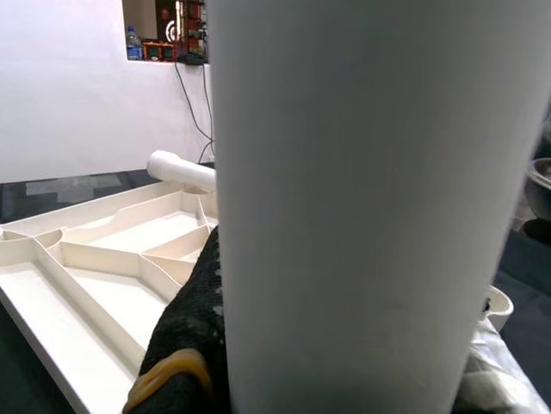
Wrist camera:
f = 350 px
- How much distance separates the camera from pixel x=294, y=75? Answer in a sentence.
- That's 4.2 centimetres.
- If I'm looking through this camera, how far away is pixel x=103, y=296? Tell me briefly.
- About 33.1 centimetres.
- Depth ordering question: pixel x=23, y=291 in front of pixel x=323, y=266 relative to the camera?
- no
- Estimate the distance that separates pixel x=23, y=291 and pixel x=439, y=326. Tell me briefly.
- approx 36.9 centimetres
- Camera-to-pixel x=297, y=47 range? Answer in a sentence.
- The depth is 4.1 centimetres.
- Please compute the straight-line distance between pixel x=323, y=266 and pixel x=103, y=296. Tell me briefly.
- roughly 34.0 centimetres
